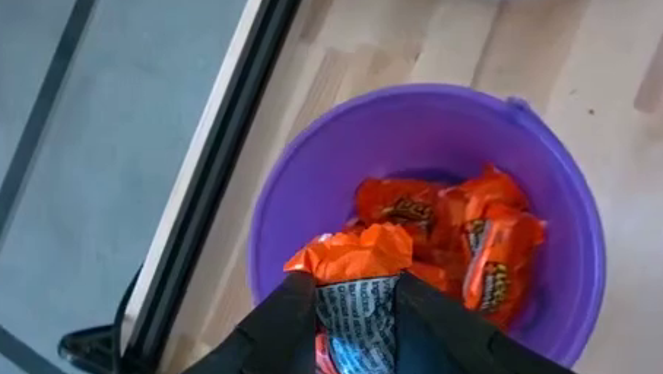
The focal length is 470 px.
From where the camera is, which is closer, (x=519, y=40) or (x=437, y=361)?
(x=437, y=361)

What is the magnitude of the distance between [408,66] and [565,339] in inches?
7.97

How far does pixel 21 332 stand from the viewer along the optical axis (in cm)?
145.3

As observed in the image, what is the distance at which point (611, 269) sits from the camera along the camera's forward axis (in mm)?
282

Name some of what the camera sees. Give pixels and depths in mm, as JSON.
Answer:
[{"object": "wrapper", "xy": [358, 326], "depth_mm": 97}, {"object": "purple cup", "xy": [424, 127], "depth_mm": 243}, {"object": "red-orange wrapped candy", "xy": [351, 253], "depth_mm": 103}]

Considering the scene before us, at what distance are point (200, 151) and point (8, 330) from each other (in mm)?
1565

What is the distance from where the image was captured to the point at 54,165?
1489 mm

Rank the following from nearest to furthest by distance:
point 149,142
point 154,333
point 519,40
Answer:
point 519,40 < point 154,333 < point 149,142

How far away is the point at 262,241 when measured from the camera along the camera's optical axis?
8.59 inches

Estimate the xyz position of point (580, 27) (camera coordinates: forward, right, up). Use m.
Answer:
(0.302, 0.154, 0.099)

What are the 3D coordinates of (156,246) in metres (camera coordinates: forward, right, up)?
(0.350, -0.132, -0.045)

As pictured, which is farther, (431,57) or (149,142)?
(149,142)

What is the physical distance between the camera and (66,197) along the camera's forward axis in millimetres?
1462

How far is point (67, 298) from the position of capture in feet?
4.65

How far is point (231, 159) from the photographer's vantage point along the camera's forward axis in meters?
0.34

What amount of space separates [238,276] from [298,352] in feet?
0.92

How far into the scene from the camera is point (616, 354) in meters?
0.28

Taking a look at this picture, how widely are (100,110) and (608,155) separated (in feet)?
4.89
